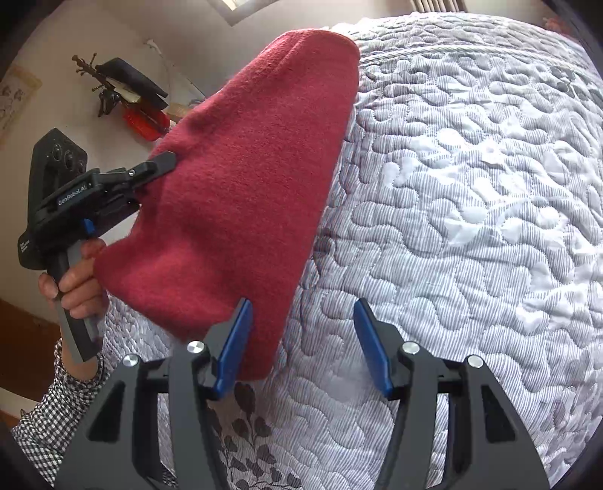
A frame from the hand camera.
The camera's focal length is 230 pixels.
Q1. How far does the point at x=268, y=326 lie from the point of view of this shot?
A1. ~156 mm

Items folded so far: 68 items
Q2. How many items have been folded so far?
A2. So far, 68 items have been folded.

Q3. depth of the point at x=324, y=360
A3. ~144 mm

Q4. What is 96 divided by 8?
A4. 96 divided by 8 is 12.

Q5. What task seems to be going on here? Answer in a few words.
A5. Handling or folding a cloth

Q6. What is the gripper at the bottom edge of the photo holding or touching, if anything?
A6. One of its blue-tipped fingers is at the lower edge of a red cloth, but its jaws are open and not clearly gripping it.

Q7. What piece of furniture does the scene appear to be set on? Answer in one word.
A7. Bed

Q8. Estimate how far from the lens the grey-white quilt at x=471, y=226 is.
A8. ~124 mm

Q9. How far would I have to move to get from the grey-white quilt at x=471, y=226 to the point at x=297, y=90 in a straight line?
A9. ~171 mm

